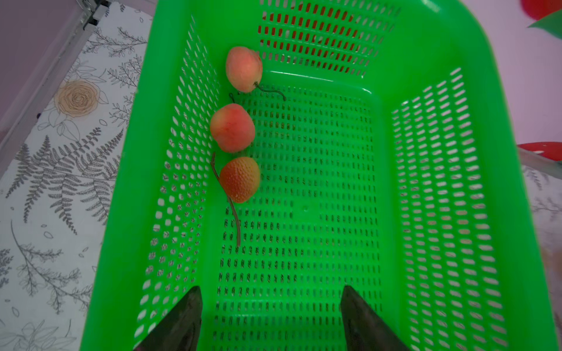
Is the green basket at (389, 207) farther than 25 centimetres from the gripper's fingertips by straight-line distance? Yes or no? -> No
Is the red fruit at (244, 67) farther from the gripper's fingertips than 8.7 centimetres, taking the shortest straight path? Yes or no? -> Yes
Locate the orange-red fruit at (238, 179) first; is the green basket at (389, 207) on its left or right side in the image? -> right
